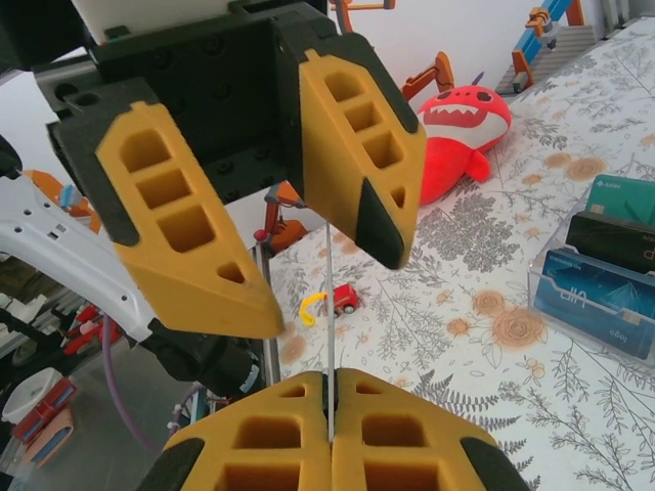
From where this photo was taken, how far away is point column 638, row 274? Roughly is fine.
about 0.29m
From where this photo was taken, how far away is point column 78, row 158? Roughly is fine.
about 0.09m
From where this photo was taken, how far away is point column 127, row 281? Roughly is fine.
about 0.41m
From where this photo was taken, how far away is point column 482, row 258? Roughly is fine.
about 0.45m
From where this photo was taken, how far away is point column 80, row 445? Roughly is fine.
about 0.62m
From where this photo was taken, how far away is point column 548, row 159? Roughly is fine.
about 0.50m
